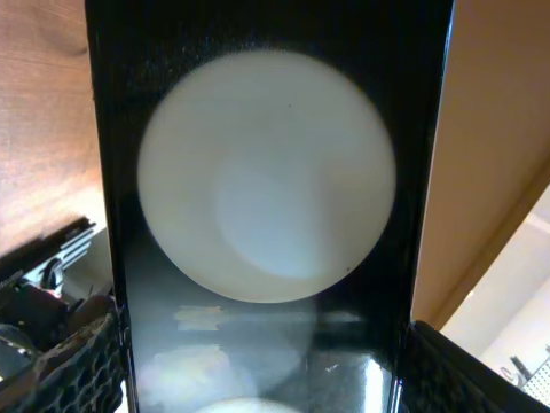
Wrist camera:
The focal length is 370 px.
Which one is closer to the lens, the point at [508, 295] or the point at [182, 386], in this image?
I'd say the point at [182, 386].
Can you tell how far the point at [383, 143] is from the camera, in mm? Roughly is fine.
About 78 mm.
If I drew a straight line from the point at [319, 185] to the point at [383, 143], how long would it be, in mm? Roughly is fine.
Around 16 mm, point to point.
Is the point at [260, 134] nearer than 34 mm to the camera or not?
Nope.
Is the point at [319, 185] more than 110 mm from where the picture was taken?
Nope.
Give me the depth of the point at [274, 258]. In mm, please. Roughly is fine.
Approximately 85 mm.
